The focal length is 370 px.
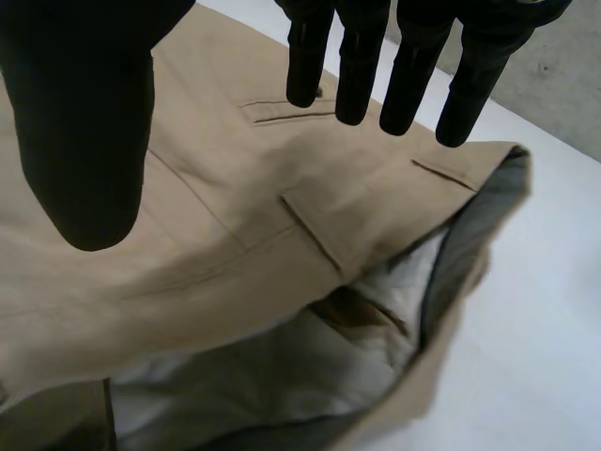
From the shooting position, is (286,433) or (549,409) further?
(549,409)

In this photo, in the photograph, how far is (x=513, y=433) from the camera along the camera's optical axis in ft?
0.614

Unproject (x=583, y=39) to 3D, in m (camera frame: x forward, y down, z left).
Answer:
(0.539, -0.268, -0.421)

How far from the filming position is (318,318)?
0.199 meters

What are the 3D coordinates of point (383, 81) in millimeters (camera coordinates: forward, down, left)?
(503, -193, -118)

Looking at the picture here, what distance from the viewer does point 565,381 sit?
223mm

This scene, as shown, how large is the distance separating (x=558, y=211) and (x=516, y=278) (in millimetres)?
163

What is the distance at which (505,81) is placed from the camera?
2.024 feet

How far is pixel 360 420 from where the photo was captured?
16.4 centimetres

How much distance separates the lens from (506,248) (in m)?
0.306

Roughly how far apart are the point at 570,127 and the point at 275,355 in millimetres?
647

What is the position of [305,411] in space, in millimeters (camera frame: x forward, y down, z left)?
(167, 85, -4)

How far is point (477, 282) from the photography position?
10.16 inches

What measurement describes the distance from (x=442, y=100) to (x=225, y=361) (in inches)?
19.73

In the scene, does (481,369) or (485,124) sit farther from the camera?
(485,124)

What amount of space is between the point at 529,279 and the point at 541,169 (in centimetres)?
24.8

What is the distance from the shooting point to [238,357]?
17.0 centimetres

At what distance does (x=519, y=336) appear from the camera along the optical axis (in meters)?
0.237

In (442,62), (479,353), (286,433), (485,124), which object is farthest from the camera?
(442,62)

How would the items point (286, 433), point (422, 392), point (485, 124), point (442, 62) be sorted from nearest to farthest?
point (286, 433) < point (422, 392) < point (485, 124) < point (442, 62)

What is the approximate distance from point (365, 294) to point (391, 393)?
0.058m

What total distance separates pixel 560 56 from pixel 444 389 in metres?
0.600

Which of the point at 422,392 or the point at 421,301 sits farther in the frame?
the point at 421,301
